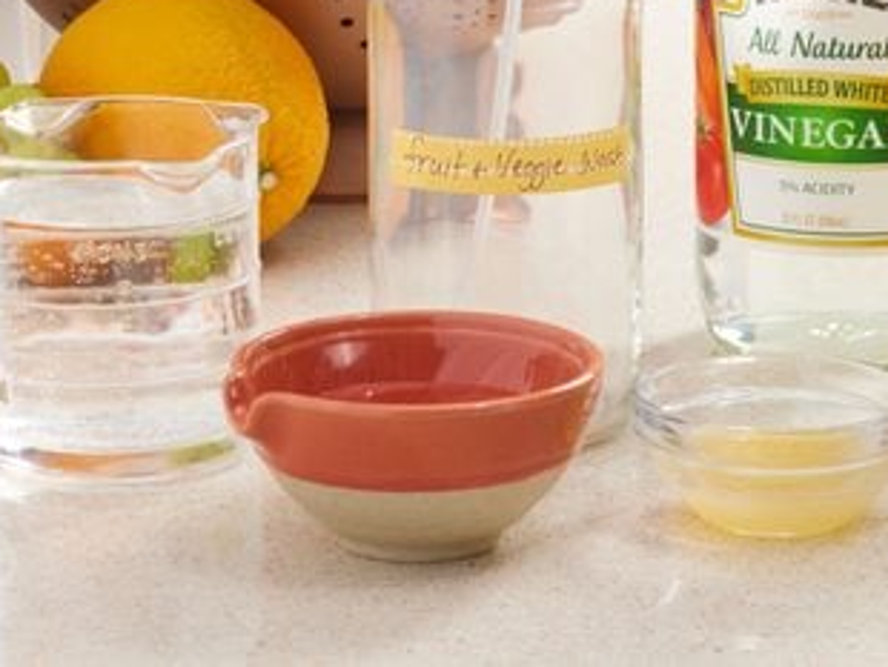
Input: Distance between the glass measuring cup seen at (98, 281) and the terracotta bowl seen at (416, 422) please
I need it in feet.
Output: The distance is about 0.5 ft.
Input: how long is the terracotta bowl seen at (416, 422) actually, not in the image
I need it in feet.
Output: 0.3 ft end to end.
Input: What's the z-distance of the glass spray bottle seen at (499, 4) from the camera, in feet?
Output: Depth: 4.7 ft.
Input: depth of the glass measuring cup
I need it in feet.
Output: Maybe 4.6 ft.
